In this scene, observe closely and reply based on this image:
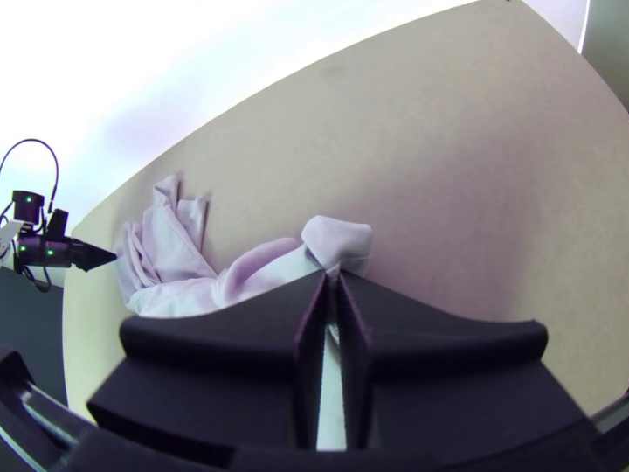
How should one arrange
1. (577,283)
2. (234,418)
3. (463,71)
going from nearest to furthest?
(234,418) → (577,283) → (463,71)

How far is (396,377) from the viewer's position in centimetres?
4.0

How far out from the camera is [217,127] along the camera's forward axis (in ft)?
1.457

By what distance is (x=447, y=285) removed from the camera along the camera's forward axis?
230 millimetres

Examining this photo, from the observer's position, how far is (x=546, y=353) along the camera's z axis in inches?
6.80

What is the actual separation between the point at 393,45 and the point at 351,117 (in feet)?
0.424

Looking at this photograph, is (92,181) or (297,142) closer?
(297,142)

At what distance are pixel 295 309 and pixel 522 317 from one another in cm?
21.7

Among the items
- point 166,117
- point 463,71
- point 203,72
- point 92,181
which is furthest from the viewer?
point 92,181

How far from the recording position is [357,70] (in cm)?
34.1

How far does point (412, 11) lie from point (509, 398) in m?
0.459

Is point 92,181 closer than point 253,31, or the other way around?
point 253,31

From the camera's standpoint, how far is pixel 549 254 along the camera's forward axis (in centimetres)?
19.2

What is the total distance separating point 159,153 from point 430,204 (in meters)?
0.521

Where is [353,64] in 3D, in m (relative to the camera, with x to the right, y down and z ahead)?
(0.049, -0.225, 0.347)

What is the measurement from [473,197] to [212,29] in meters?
0.398

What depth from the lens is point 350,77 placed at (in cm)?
34.3

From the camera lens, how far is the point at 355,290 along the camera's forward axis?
81 millimetres

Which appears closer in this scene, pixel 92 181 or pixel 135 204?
pixel 135 204

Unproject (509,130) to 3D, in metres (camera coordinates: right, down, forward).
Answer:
(0.188, -0.097, 0.231)

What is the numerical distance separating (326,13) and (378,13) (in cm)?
7.7

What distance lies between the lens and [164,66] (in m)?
0.372

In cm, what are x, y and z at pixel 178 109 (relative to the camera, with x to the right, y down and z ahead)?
(-24.2, -21.3, 45.3)
